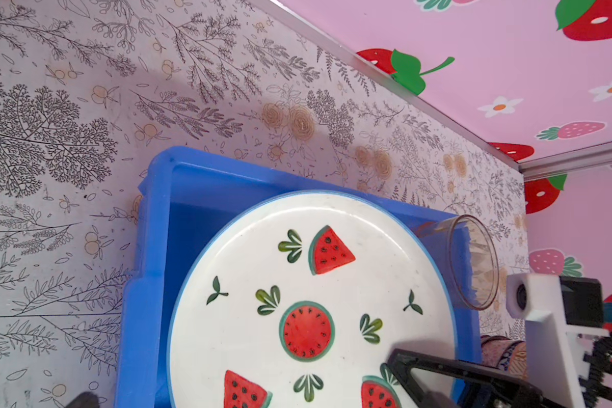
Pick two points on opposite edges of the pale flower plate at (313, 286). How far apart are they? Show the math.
Physical span ≈ 21.1 cm
Edges: (168, 348), (454, 348)
Span in pixels = 454 - 168 = 286 px
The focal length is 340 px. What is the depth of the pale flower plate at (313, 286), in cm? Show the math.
Distance from the camera = focal length · physical span / span in pixels = 340 · 21.1 / 286 = 25.1 cm
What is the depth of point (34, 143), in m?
0.258
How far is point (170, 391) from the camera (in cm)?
21.5
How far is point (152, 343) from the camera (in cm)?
19.2
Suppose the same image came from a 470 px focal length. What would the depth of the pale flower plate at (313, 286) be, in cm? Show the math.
Distance from the camera = focal length · physical span / span in pixels = 470 · 21.1 / 286 = 34.7 cm
